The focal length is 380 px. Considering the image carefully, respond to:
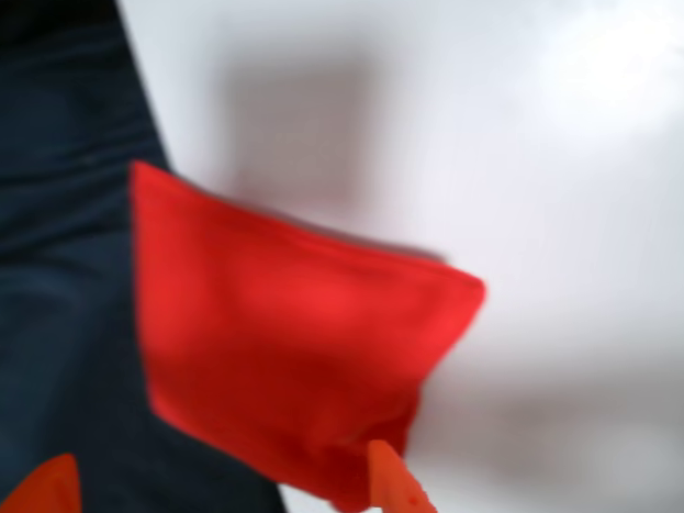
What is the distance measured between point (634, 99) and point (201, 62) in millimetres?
124

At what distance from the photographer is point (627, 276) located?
118mm

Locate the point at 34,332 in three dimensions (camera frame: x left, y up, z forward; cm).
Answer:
(17.7, -4.4, 21.9)

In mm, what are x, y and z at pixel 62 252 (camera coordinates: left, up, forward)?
(146, 2, 200)

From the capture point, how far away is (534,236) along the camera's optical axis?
120 millimetres

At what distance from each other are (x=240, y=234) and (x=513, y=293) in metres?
0.10

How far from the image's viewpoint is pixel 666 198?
0.11m

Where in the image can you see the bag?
[292, 355]

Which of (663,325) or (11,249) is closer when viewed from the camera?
(663,325)

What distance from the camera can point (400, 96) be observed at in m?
0.11

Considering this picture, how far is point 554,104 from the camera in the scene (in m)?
0.10

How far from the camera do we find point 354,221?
13.1cm

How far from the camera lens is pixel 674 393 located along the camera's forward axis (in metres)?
0.13

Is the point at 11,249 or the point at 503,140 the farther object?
the point at 11,249

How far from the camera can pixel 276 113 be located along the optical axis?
122 mm

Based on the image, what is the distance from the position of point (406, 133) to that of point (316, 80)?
31mm

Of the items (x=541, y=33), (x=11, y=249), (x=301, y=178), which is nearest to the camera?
(x=541, y=33)
